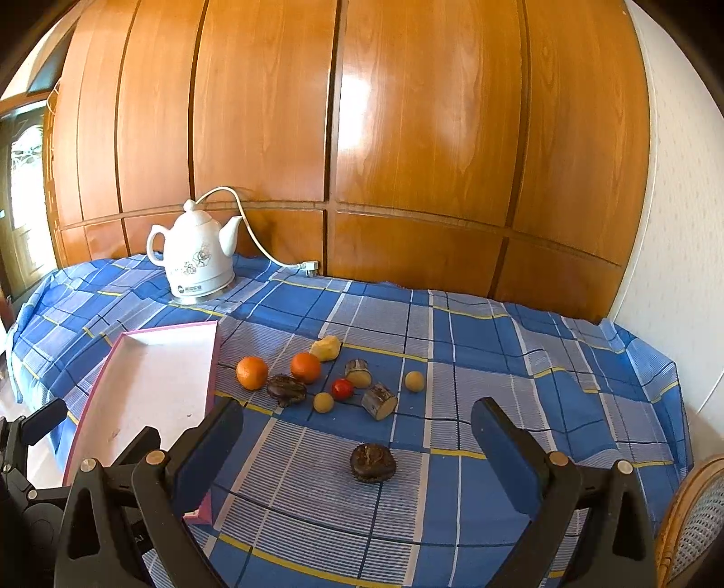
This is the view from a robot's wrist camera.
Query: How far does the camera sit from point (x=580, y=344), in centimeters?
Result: 44.4 cm.
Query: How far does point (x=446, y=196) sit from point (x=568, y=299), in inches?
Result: 15.8 in or so.
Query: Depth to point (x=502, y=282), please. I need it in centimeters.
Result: Roughly 57.0 cm.
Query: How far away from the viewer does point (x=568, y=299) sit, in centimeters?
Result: Its depth is about 54.5 cm.
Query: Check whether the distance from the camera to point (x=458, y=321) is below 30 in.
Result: Yes.
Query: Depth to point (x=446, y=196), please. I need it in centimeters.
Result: About 50.4 cm from the camera.
